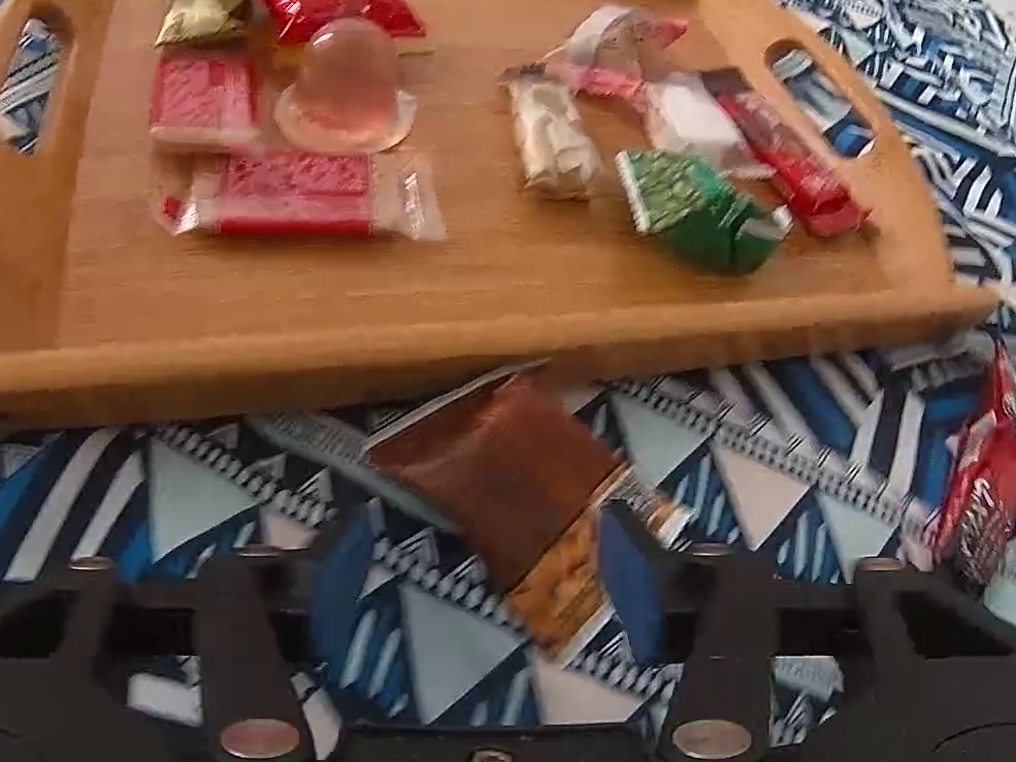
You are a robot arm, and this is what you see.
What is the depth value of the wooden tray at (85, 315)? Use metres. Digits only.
0.20
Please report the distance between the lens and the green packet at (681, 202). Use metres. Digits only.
0.25
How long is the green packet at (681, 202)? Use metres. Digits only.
0.06
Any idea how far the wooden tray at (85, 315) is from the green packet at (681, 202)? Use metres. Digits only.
0.19
